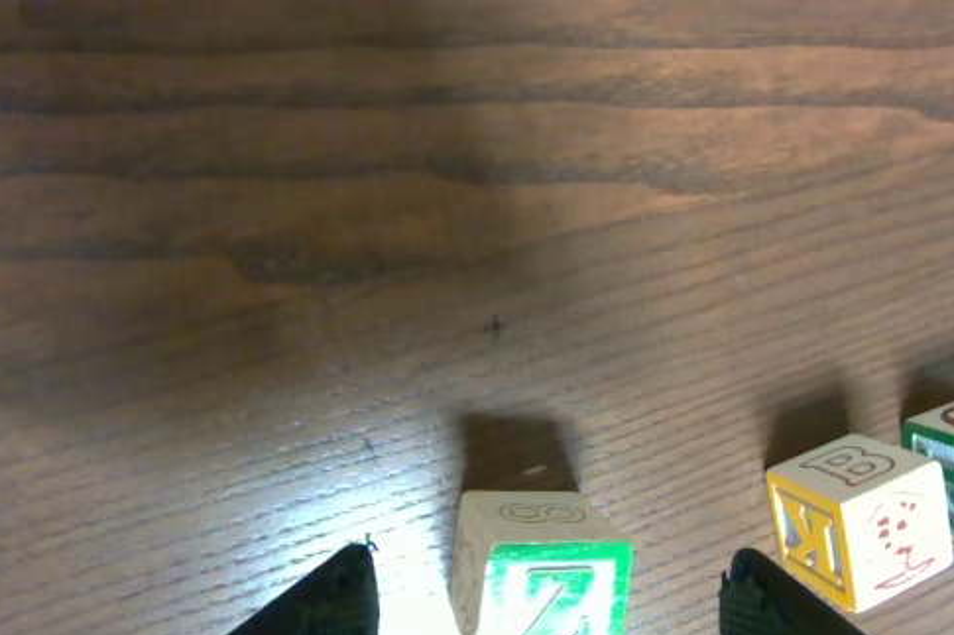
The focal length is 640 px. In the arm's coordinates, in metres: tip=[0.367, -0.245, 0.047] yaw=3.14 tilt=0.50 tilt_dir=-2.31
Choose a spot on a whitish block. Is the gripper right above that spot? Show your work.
Whitish block: at (543, 559)
Spot straight below the gripper: (490, 512)
Gap right in the image ≈ 0.007 m
Gap up in the image ≈ -0.007 m
Image right, in the arm's axes = (cos(yaw), sin(yaw)) = (cos(3.14), sin(3.14)) = (-1.000, 0.002)
Image up, in the arm's axes = (-sin(yaw), cos(yaw)) = (-0.002, -1.000)
Move = gap right · image right + gap up · image up = 0.007 · (-1.000, 0.002) + (-0.007) · (-0.002, -1.000) = (-0.007, 0.007) m
Goal = tip + move = (0.367, -0.245) + (-0.007, 0.007) = (0.360, -0.238) m
Length of the move = √((-0.007)² + 0.007²) = 0.010 m
Lined up (within 0.02 m)? 0.010 < 0.02, so yes
